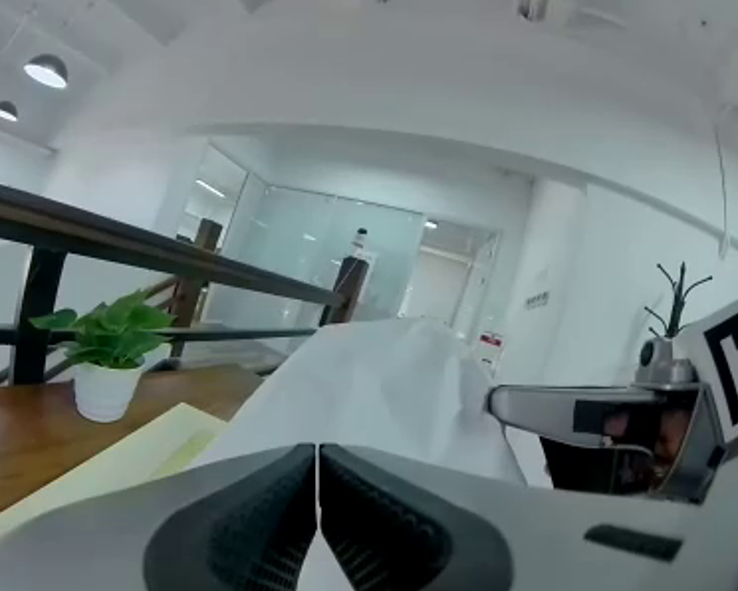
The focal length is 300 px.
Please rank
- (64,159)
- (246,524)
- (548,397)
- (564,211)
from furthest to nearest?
(64,159)
(564,211)
(548,397)
(246,524)

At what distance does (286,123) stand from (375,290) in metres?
2.302

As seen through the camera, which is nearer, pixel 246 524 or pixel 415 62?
pixel 246 524

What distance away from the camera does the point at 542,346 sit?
5.991 feet

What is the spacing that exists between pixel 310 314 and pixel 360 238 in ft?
7.443

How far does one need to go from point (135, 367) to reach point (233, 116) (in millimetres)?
2723

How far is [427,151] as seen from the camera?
2071 mm

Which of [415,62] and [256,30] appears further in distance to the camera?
[256,30]

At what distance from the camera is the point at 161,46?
8.906 feet

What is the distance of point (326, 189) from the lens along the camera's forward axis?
403.9 cm

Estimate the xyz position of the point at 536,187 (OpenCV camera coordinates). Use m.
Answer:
(1.993, -1.258, 3.314)

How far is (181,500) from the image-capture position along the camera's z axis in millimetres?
57

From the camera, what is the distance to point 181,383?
1.807 feet

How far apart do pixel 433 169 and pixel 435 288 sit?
1.613 m

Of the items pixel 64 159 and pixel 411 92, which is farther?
pixel 64 159

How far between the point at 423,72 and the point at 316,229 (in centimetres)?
257.0

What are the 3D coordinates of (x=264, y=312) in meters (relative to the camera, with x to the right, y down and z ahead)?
(-1.439, 0.233, 3.986)

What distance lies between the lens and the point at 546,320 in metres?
1.907

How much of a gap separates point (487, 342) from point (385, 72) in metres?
2.505

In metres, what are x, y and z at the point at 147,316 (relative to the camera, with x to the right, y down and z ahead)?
(-0.306, 0.028, 0.349)

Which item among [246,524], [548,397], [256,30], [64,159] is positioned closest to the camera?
[246,524]

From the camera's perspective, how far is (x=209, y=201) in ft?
12.326

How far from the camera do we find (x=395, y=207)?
383.6 cm
